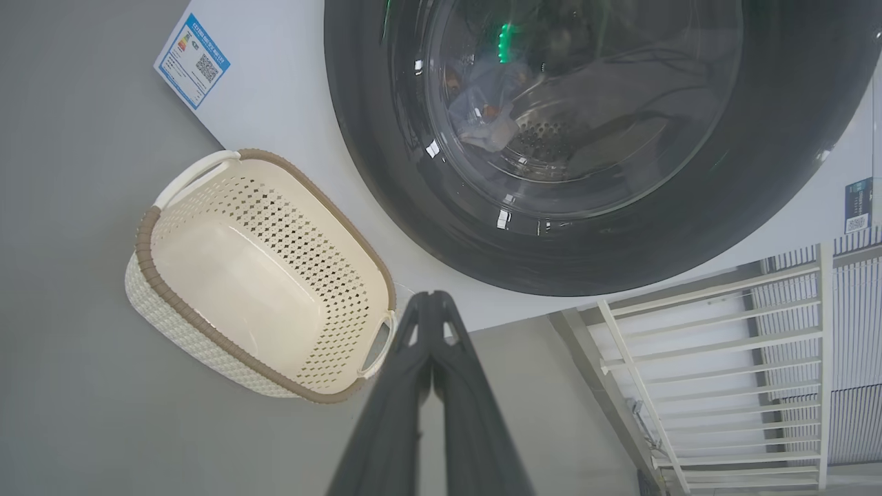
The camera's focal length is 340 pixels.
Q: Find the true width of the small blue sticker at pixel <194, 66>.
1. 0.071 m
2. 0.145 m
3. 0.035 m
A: 1
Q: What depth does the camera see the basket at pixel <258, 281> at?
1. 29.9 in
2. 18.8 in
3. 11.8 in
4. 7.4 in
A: 2
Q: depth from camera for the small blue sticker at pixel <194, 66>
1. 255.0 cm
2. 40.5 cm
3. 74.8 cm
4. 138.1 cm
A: 2
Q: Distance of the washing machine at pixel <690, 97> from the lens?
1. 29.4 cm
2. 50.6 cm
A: 1
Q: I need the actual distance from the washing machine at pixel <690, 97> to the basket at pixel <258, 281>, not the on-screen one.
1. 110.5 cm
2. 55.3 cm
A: 2
